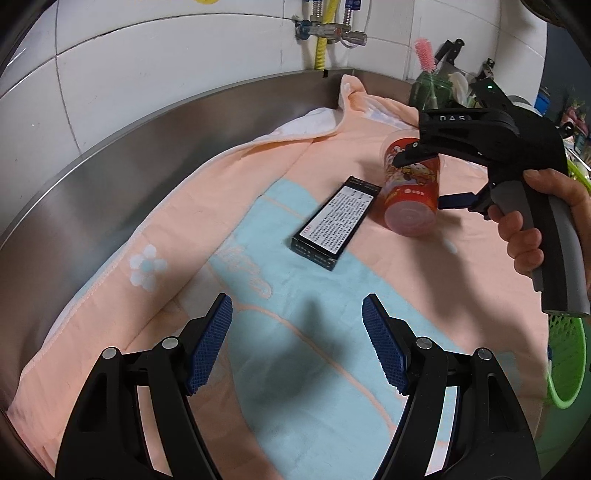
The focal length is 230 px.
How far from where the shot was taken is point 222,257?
20.2cm

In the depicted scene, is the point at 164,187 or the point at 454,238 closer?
the point at 164,187

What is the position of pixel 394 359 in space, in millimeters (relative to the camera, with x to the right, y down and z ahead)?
(36, 46, 71)

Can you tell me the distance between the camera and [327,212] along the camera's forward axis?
0.217 meters

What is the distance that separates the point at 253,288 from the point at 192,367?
12.1cm

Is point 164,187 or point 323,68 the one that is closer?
point 164,187

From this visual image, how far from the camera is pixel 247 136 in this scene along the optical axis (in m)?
0.292

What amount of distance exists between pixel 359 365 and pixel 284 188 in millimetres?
210

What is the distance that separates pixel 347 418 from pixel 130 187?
0.876ft

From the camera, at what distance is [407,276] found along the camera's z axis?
19.7cm

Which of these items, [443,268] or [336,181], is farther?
[336,181]

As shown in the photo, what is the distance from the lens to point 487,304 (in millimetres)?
173

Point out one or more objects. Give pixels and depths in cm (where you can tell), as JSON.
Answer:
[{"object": "green trash basket", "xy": [565, 362]}, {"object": "black flat box", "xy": [338, 220], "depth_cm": 21.1}, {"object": "red paper cup", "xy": [412, 192], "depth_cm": 19.4}, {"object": "steel backsplash", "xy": [148, 166], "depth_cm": 18.2}, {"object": "utensil jar", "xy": [432, 89], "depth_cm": 44.7}]

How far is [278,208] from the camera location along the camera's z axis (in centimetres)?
24.9

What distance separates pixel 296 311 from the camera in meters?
0.173

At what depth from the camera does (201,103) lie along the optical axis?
0.203 metres

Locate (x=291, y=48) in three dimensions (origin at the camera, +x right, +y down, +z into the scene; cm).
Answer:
(-1.0, -32.9, 29.4)

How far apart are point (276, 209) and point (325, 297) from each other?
4.48 inches
